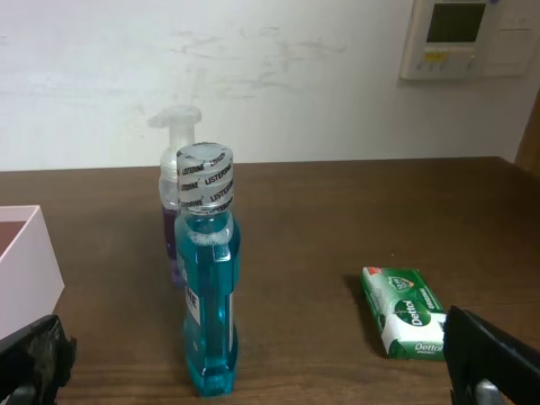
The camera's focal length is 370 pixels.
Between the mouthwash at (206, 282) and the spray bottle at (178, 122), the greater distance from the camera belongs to the spray bottle.
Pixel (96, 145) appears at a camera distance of 58cm.
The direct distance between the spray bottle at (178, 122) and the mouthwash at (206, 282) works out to 42cm.
